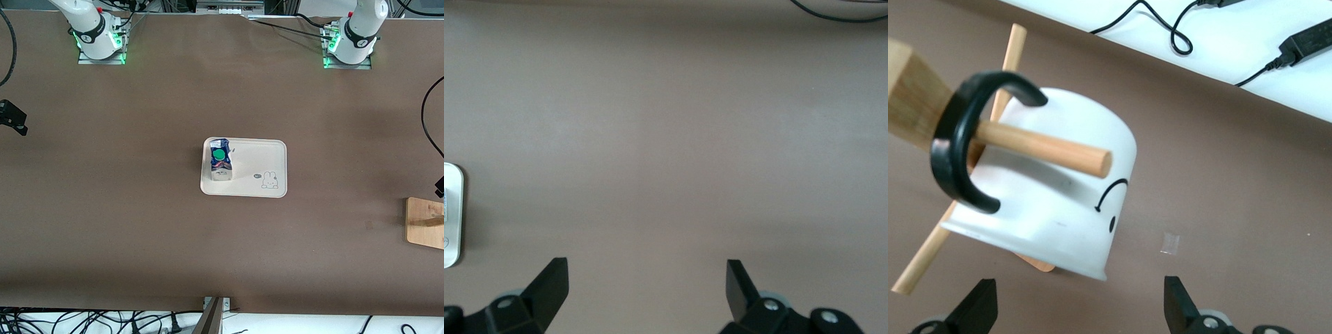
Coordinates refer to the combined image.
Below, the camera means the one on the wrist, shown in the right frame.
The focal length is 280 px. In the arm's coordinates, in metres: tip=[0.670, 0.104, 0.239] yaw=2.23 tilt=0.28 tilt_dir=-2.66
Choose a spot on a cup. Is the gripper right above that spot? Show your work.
Cup: at (1069, 210)
Spot straight below the gripper: (1085, 252)
Error right in the image ≈ -0.004 m
Error up in the image ≈ 0.040 m
Image right, in the arm's axes = (cos(yaw), sin(yaw)) = (cos(2.23), sin(2.23)) = (-0.612, 0.790)
Image up, in the arm's axes = (-sin(yaw), cos(yaw)) = (-0.790, -0.612)
Move = error right · image right + error up · image up = -0.004 · (-0.612, 0.790) + 0.040 · (-0.790, -0.612) = (-0.029, -0.028) m
Target = tip + move = (0.670, 0.104) + (-0.029, -0.028) = (0.641, 0.076) m
Distance to move = √((-0.029)² + (-0.028)²) = 0.040 m
Lined up (within 0.02 m)? 0.040 ≥ 0.02, so no
